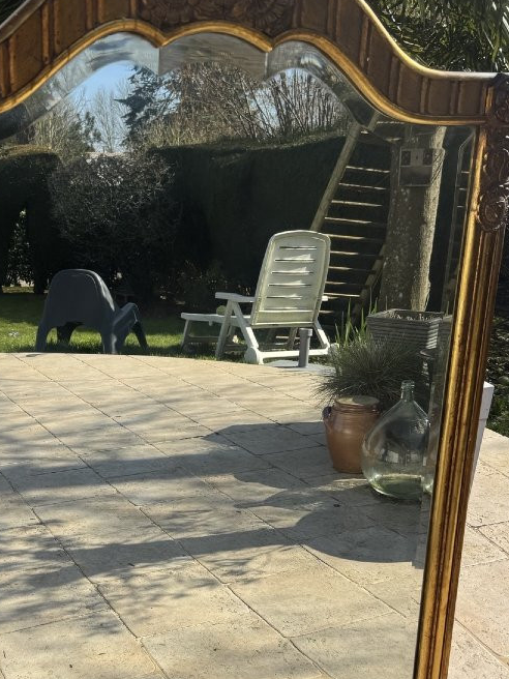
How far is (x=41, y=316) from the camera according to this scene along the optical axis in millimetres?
1596

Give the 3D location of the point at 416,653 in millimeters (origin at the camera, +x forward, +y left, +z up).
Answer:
(2082, -394, -766)

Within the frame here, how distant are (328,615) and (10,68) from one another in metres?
1.36

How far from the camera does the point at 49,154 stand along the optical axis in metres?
1.48

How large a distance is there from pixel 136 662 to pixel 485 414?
6.97ft

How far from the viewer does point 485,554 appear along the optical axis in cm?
384

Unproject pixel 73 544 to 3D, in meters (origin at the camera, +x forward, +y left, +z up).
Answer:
(1.74, 0.37, -0.43)

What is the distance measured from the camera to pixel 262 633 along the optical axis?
1965mm

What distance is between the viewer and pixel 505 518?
13.9 ft

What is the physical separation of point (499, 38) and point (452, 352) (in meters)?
3.08

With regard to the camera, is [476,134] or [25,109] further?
[476,134]

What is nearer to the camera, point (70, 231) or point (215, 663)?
point (70, 231)

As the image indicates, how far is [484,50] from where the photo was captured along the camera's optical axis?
4.73 metres

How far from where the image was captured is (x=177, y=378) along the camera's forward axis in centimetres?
181

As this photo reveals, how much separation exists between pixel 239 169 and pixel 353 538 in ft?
2.88

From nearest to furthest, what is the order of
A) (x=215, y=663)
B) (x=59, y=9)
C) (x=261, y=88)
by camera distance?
(x=59, y=9) → (x=261, y=88) → (x=215, y=663)

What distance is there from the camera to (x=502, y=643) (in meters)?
3.11

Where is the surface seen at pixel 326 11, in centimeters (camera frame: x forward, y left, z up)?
(157, -12, 57)

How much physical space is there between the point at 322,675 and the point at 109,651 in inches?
21.4

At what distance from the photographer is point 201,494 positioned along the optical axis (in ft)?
6.04

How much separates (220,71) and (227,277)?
403mm

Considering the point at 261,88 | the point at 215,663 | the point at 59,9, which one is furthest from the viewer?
the point at 215,663

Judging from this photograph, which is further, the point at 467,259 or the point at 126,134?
the point at 467,259
